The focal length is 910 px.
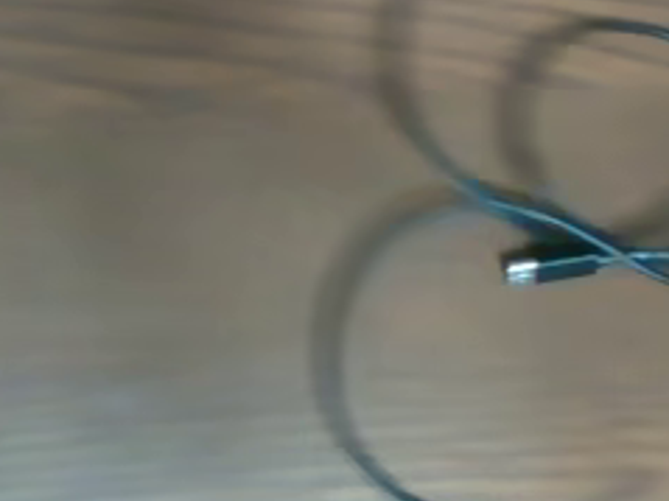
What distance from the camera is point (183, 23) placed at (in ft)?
1.287

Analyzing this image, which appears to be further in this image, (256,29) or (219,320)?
(256,29)

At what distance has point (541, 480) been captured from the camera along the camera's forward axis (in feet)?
1.265

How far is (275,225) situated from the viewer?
38.4 centimetres

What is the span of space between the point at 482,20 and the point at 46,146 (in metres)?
0.198

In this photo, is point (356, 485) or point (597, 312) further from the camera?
point (597, 312)

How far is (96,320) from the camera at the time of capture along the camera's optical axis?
1.189 feet

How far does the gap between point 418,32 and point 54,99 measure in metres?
0.158

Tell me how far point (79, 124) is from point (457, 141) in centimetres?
15.9

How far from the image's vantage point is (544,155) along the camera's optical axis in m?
0.414

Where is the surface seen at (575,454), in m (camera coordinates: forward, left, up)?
(0.391, -0.107, -0.090)

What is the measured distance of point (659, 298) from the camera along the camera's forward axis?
16.25 inches

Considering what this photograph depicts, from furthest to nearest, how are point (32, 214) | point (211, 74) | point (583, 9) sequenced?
point (583, 9) > point (211, 74) > point (32, 214)

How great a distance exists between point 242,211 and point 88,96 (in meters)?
0.076

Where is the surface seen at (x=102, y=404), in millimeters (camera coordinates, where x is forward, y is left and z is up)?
(357, 90, -60)

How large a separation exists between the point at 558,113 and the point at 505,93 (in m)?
0.027

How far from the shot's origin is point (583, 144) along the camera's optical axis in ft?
1.374

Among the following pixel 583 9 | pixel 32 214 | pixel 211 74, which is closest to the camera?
pixel 32 214

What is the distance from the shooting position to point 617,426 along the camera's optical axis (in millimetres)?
397

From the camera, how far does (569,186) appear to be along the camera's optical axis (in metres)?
0.414

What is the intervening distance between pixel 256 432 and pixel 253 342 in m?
0.036

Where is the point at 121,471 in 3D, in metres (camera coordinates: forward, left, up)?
(0.353, 0.082, -0.086)

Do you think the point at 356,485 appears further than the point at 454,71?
No
